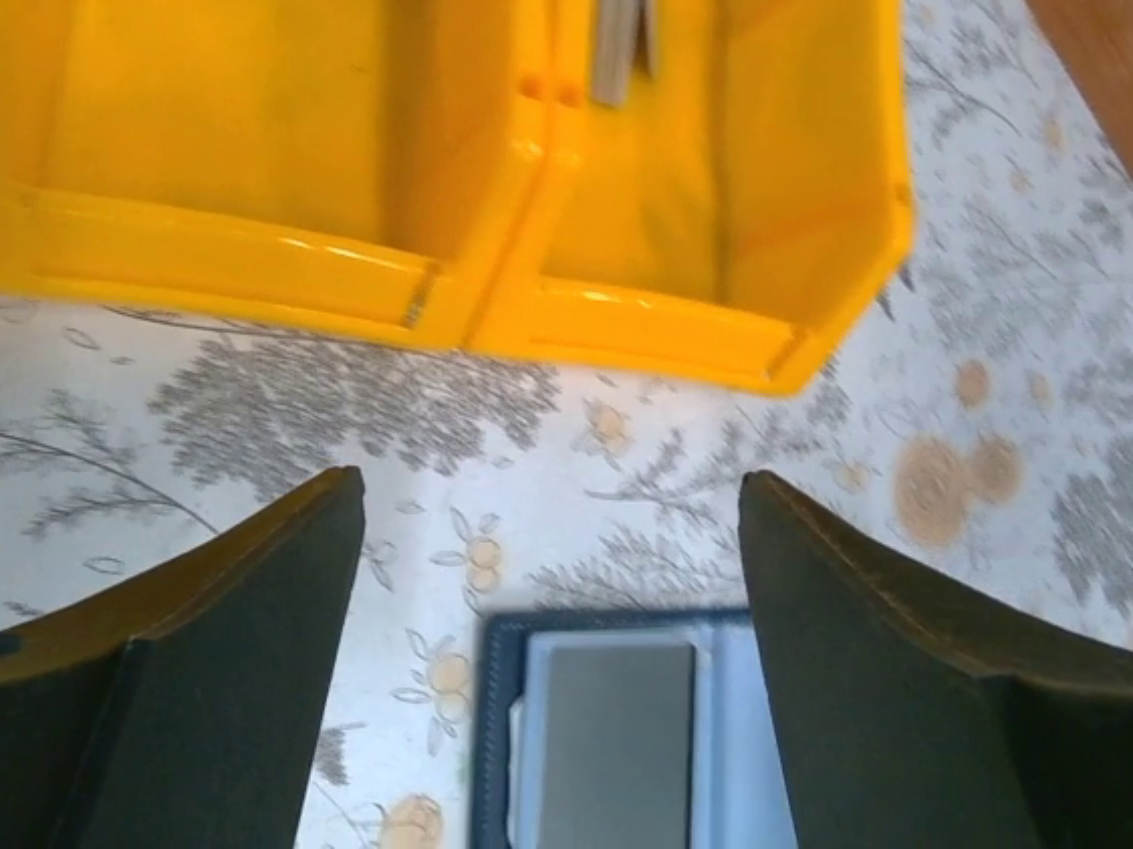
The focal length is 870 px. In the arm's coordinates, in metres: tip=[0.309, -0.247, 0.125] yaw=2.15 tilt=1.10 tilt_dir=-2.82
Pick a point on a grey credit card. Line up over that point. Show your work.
Grey credit card: pixel (615, 718)
Going straight down, the gripper lands at: (372, 496)
Offset right in the image ~ 0.077 m
Offset up in the image ~ -0.068 m
Image right, in the arm's axes = (cos(yaw), sin(yaw)) = (cos(2.15), sin(2.15)) = (-0.547, 0.837)
Image up, in the arm's axes = (-sin(yaw), cos(yaw)) = (-0.837, -0.547)
Move = offset right * image right + offset up * image up = 0.077 * (-0.547, 0.837) + (-0.068) * (-0.837, -0.547) = (0.015, 0.102) m
Goal = tip + move = (0.309, -0.247) + (0.015, 0.102) = (0.324, -0.145) m
Distance to move = sqrt(0.015**2 + 0.102**2) = 0.103 m
Lined up before the move (within 0.02 m)? 0.103 >= 0.02, so no
